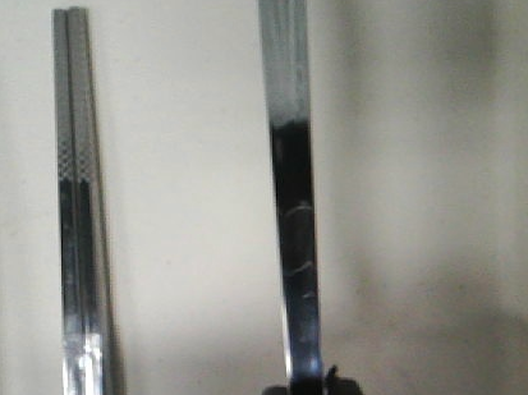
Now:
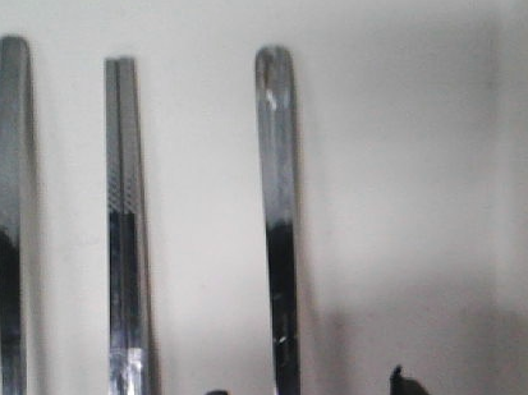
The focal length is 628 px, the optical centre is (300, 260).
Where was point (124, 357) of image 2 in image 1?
[81, 344]
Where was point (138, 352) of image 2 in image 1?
[97, 338]
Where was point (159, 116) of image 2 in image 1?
[116, 72]
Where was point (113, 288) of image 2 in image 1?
[66, 267]
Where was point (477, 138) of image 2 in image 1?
[474, 93]
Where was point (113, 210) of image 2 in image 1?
[64, 178]
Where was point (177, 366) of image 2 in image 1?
[140, 354]
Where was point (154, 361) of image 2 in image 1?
[115, 351]
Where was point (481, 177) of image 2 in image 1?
[479, 136]
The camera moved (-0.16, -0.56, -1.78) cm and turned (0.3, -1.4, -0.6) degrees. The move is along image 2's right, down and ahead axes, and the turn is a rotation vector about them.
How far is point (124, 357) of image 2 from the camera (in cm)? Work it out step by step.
Same point in image 1: (81, 344)
Lens distortion: small
With the camera's turn undone = (81, 344) rotated by (-0.3, 1.4, 0.6) degrees = (97, 344)
Shift in x = 97 - 124 = -27 px
Pixels from centre = 97 - 300 = -203 px
Depth = (focal length * move right - pixels from centre * move ahead) / shift = (628 * (-0.16) - (-203) * (-1.78)) / (-27) = (-100.48 - 361.34) / (-27) = -461.82 / (-27) = 17.1 cm
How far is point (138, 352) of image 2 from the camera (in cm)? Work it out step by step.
Same point in image 1: (97, 338)
Lens distortion: small
With the camera's turn undone = (97, 338) rotated by (-0.3, 1.4, 0.6) degrees = (113, 339)
Shift in x = 113 - 138 = -25 px
Pixels from centre = 113 - 300 = -187 px
Depth = (focal length * move right - pixels from centre * move ahead) / shift = (628 * (-0.16) - (-187) * (-1.78)) / (-25) = (-100.48 - 332.86) / (-25) = -433.34 / (-25) = 17.3 cm
